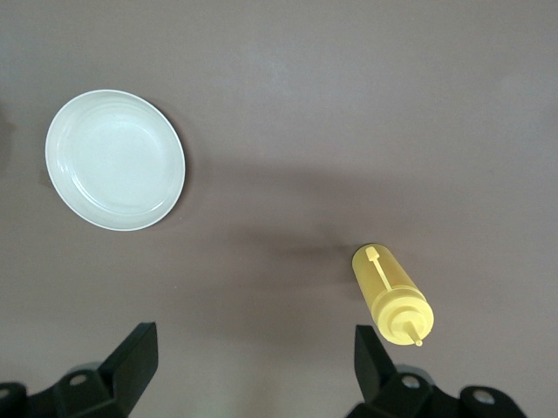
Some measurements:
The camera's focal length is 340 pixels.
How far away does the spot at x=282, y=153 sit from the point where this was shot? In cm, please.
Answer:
I'd say 48.9 cm.
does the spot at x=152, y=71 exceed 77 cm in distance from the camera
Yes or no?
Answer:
No.
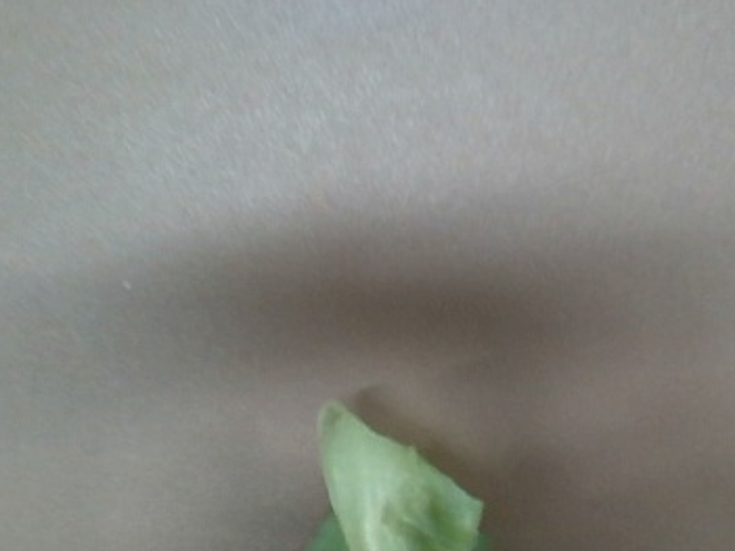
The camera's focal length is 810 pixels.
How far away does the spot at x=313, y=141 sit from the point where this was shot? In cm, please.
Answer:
I'd say 15.9 cm.
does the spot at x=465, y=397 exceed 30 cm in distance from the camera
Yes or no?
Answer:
No.
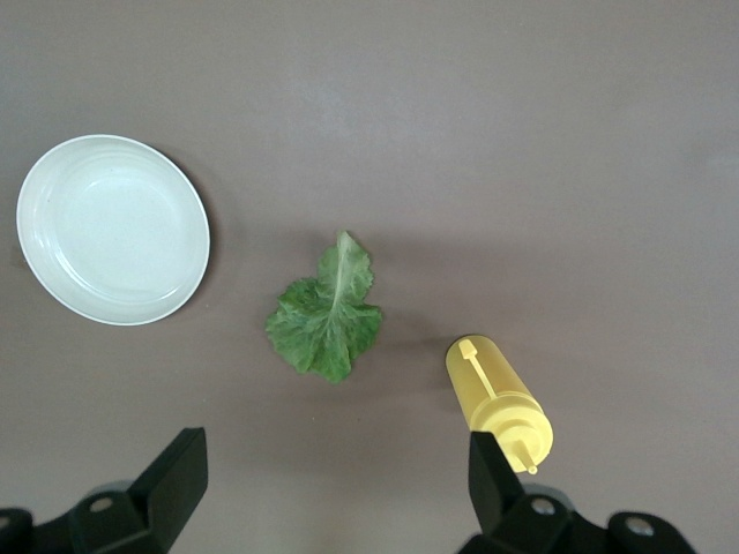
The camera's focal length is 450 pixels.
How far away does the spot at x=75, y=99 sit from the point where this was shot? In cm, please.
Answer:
I'd say 45.1 cm.
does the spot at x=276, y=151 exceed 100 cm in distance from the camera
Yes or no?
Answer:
No.
